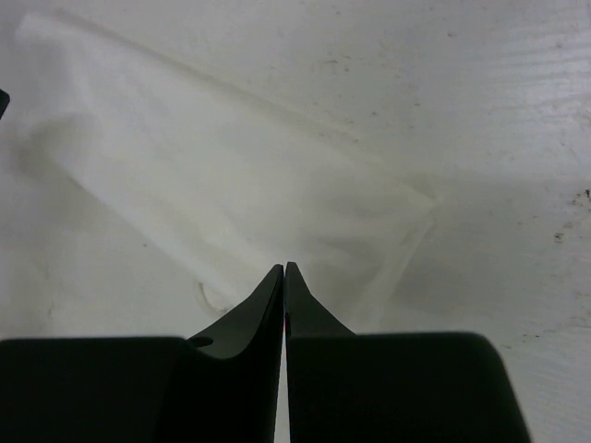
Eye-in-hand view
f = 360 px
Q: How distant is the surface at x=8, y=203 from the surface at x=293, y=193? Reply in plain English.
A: Measured in 3D, the distance from the surface at x=293, y=193 to the surface at x=8, y=203 is 39.4 cm.
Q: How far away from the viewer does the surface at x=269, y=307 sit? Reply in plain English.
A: The surface at x=269, y=307 lies at roughly 9.8 cm from the camera.
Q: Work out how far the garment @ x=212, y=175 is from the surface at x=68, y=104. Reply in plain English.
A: The real-world distance between the garment @ x=212, y=175 and the surface at x=68, y=104 is approximately 17.8 cm.
